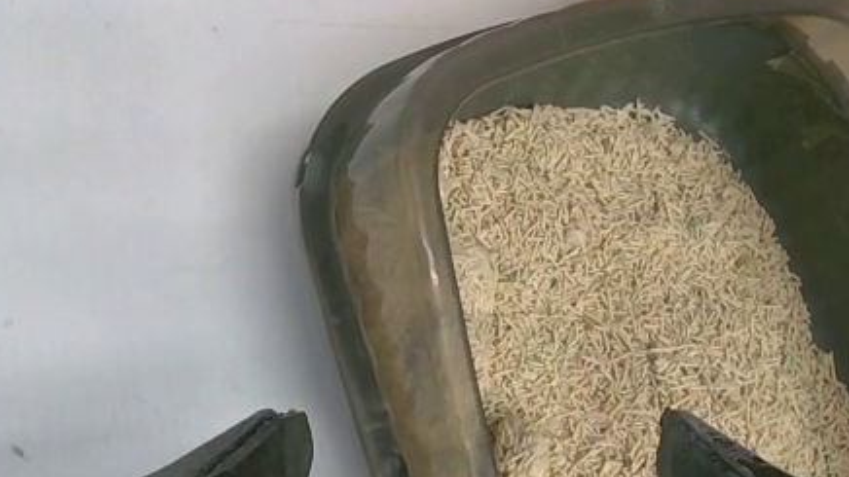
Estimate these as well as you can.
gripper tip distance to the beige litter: 22 centimetres
